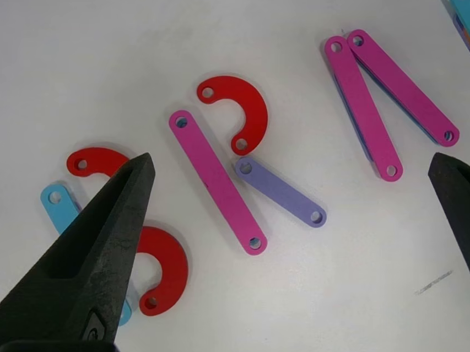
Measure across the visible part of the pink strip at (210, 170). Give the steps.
Actual span ≈ 13.1 cm
Edge pixels: (175, 112), (260, 253)
Apparent span = √((260 − 175)² + (253 − 112)²) = 165 px
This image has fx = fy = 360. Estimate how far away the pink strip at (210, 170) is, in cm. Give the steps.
Distance from the camera = focal length × actual span ÷ apparent span = 360 × 13.1 ÷ 165 = 28.6 cm
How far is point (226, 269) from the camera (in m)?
0.292
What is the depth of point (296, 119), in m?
0.301
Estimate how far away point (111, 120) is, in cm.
28.6
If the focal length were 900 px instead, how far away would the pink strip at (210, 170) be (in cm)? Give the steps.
Distance from the camera = focal length × actual span ÷ apparent span = 900 × 13.1 ÷ 165 = 71.5 cm
